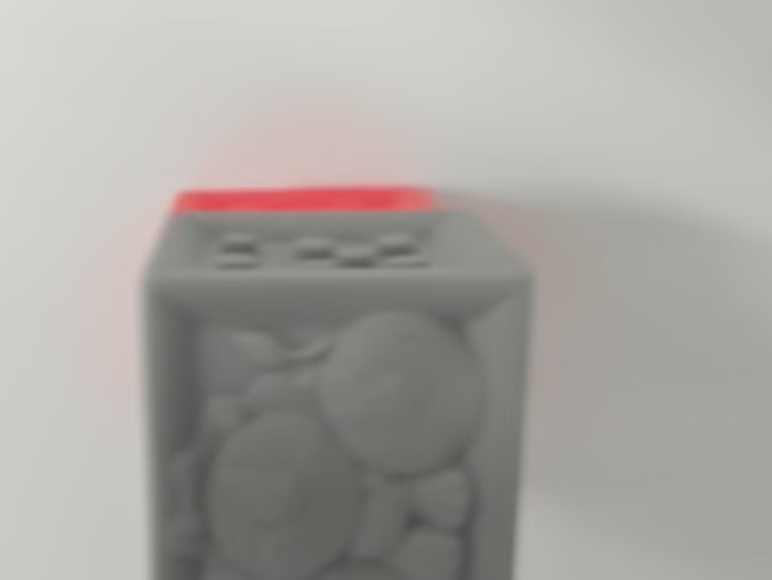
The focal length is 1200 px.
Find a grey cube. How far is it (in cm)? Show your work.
Pixel: (337, 358)
Endpoints: (151, 421), (522, 417)
Apparent size = sqrt((522 - 151)**2 + (421 - 417)**2) = 371 px
Real size ~ 5.3 cm
Distance = focal length * real size / apparent size = 1200 * 5.3 / 371 = 17.1 cm
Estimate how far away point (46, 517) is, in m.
0.287
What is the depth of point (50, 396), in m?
0.278
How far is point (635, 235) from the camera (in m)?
0.266
